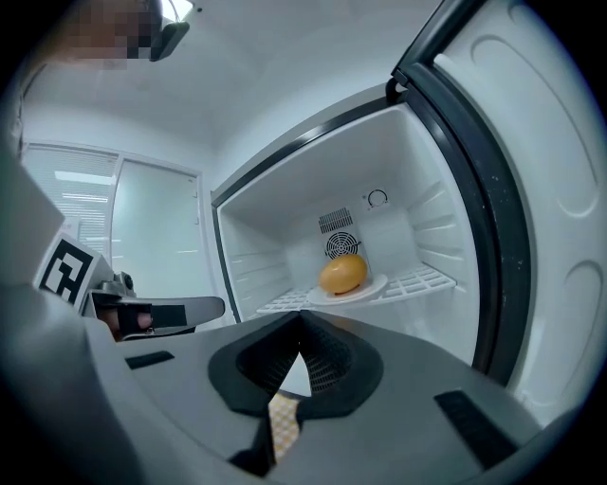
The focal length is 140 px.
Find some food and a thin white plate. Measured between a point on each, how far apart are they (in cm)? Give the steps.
Food: pixel (344, 273), depth ≈ 22.9 cm
Thin white plate: pixel (332, 298), depth ≈ 23.5 cm
Difference in the image plane ≈ 5.0 cm
Depth difference = 23.5 - 22.9 = 0.6 cm
Straight-line distance = √(difference in the image plane² + depth difference²) = √(5.0² + 0.6²) = 5.0 cm
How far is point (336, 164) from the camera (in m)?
0.229
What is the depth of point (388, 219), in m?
0.320
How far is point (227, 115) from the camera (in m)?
1.603
